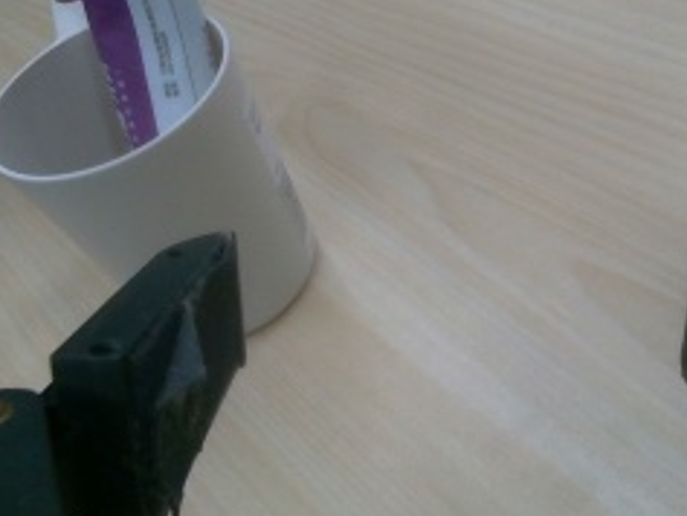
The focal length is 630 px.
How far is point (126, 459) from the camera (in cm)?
6.7
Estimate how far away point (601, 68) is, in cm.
29.2
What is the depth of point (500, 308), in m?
0.23
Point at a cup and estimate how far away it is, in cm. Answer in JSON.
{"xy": [169, 189], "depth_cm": 17.3}
